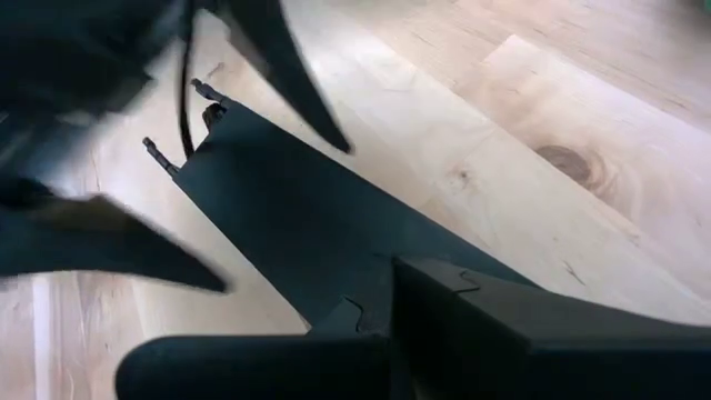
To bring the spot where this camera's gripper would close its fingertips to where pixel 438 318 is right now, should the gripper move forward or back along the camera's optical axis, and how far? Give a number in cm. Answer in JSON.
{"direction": "back", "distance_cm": 4.3}

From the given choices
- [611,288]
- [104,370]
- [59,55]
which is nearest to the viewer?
[59,55]

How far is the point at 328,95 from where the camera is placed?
0.733ft

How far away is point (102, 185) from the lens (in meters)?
0.28

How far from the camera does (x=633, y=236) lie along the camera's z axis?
13.2 centimetres

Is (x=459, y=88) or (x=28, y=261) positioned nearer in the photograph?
(x=28, y=261)

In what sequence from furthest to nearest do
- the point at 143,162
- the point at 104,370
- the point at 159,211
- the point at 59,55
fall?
the point at 143,162 > the point at 159,211 > the point at 104,370 > the point at 59,55

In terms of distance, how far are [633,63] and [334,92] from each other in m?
0.15

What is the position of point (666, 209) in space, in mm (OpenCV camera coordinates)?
(113, 3, 131)

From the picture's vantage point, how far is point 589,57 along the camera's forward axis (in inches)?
6.52

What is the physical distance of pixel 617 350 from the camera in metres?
0.04

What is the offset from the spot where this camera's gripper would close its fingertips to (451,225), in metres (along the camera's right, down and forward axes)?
(0.031, -0.008, 0.052)

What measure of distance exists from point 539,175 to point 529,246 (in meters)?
0.03

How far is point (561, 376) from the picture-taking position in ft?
0.12

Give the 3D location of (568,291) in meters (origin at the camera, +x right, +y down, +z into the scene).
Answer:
(0.078, 0.034, 0.134)

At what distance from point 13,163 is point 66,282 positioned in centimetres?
18.4

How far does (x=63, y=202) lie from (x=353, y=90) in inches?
5.97

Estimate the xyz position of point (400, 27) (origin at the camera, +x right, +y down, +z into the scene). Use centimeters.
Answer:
(2.6, -10.7, 22.1)

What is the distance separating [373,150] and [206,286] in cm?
10.5

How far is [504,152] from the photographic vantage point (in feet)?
0.54

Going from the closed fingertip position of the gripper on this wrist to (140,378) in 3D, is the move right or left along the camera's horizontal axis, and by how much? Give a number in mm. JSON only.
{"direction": "left", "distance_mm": 33}

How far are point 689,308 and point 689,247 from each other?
0.069 ft

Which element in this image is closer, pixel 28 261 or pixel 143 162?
pixel 28 261

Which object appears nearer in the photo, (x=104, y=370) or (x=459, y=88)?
(x=459, y=88)

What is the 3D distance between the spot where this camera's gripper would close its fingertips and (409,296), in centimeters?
2.8

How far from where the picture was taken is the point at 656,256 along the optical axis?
0.416 ft

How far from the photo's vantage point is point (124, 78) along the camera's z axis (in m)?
0.12
